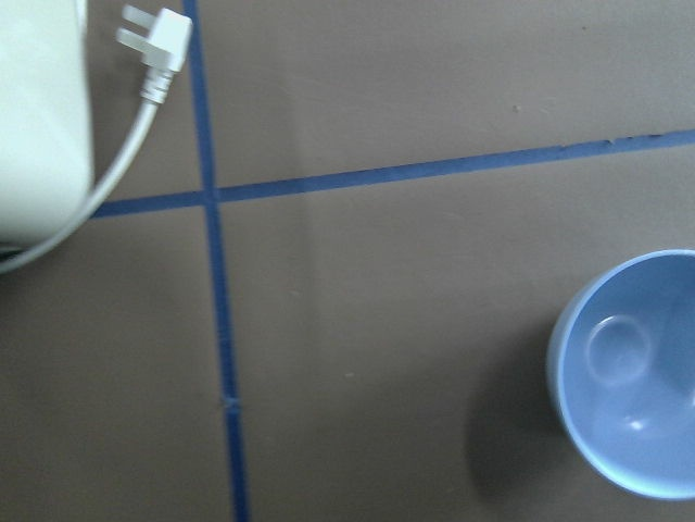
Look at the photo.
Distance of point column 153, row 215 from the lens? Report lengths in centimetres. 32.3
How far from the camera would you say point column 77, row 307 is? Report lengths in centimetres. 31.9
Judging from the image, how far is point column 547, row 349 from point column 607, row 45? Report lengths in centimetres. 20.5
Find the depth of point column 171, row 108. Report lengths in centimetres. 32.6
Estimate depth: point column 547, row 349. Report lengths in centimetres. 32.2
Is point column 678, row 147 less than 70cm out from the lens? Yes.
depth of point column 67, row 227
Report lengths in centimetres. 31.7
